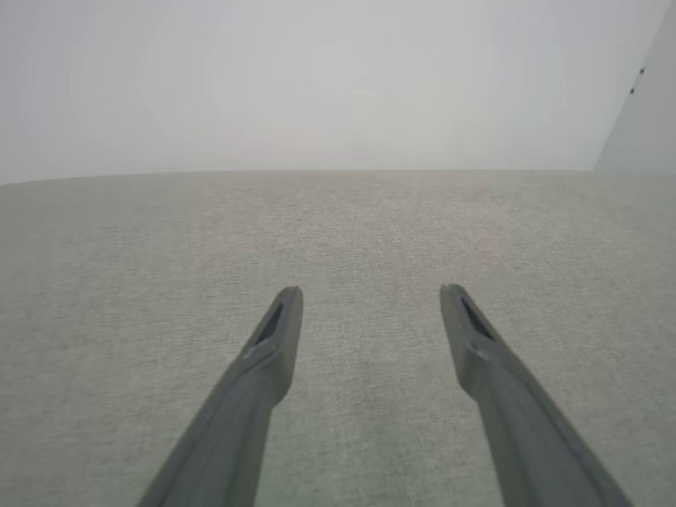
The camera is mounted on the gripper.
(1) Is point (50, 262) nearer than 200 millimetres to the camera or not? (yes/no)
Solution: No.
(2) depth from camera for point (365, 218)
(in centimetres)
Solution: About 30.4 centimetres.
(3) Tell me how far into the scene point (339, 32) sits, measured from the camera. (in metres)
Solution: About 0.472 metres.
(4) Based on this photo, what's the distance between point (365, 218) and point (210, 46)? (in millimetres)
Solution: About 352 millimetres.
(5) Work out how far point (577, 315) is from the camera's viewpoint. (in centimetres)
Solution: About 21.5 centimetres.
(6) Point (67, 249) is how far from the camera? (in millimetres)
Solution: About 275 millimetres.
